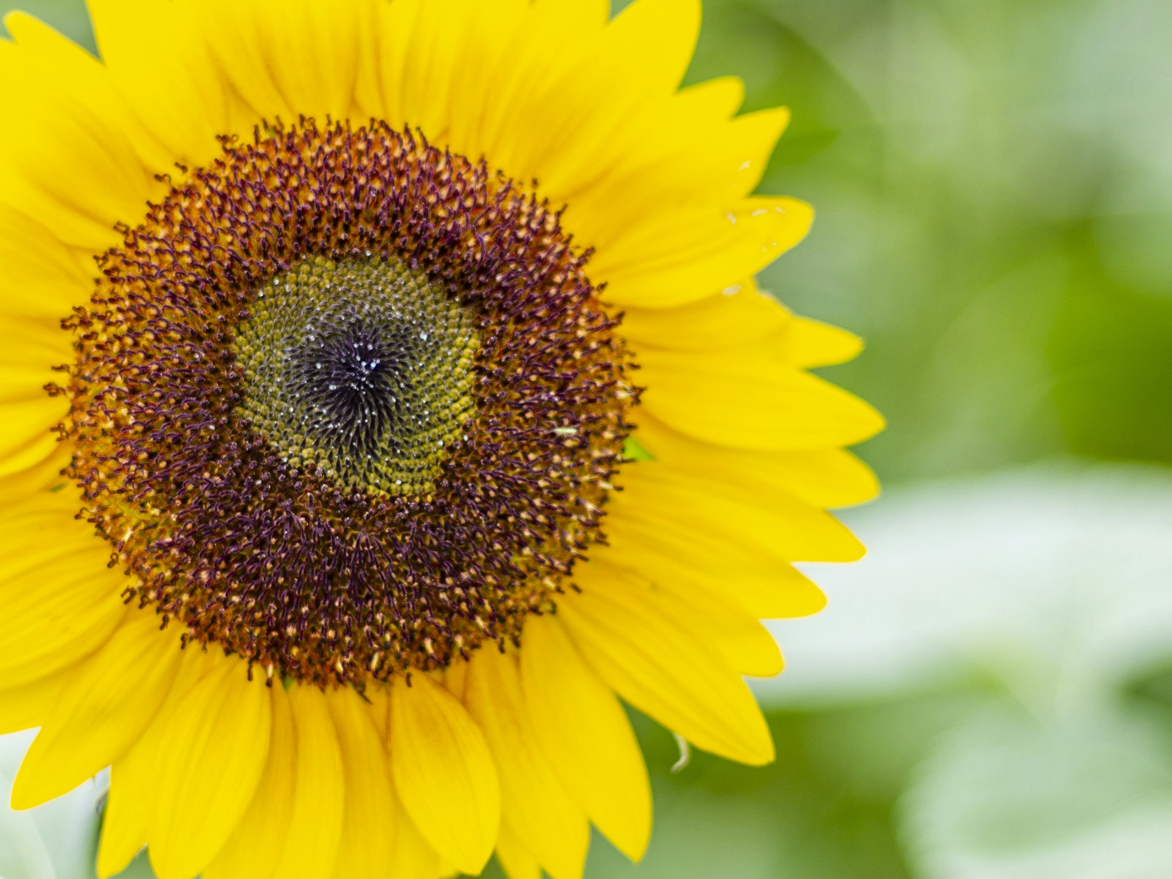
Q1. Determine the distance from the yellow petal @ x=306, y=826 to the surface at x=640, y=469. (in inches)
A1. 2.5 inches.

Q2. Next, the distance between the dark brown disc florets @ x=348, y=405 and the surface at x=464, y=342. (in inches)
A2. 0.7 inches.

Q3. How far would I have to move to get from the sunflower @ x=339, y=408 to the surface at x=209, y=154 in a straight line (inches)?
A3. 1.5 inches.

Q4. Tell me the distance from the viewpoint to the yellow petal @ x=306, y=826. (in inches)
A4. 11.6 inches.

